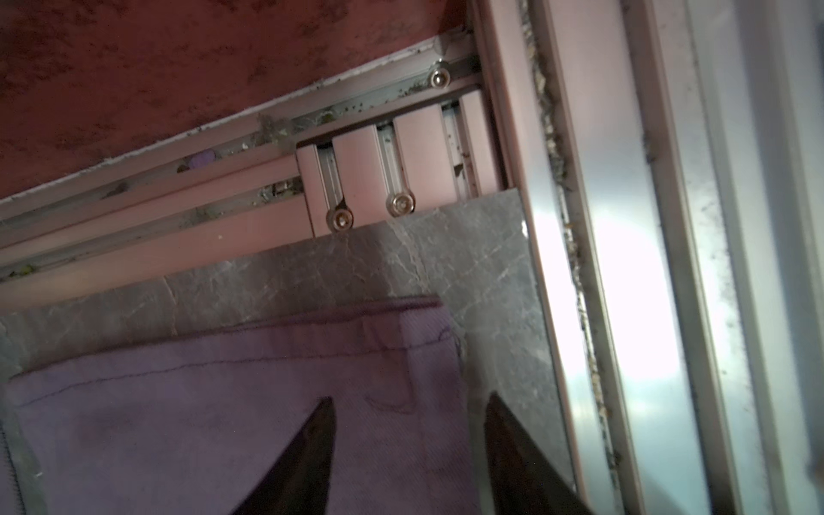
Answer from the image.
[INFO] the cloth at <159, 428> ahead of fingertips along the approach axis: 2.4 centimeters.
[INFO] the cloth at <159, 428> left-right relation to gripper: Left.
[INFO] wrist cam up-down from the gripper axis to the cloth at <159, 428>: Down: 4.3 centimeters.
